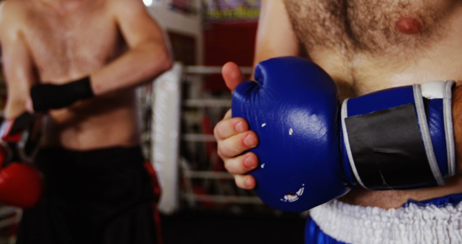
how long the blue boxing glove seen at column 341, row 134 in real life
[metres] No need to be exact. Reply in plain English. The estimate for the length of the blue boxing glove seen at column 341, row 134 is 0.32 metres.
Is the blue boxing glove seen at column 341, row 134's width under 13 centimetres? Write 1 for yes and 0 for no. 0
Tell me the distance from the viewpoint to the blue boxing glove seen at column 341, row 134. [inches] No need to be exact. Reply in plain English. The blue boxing glove seen at column 341, row 134 lies at roughly 30 inches from the camera.
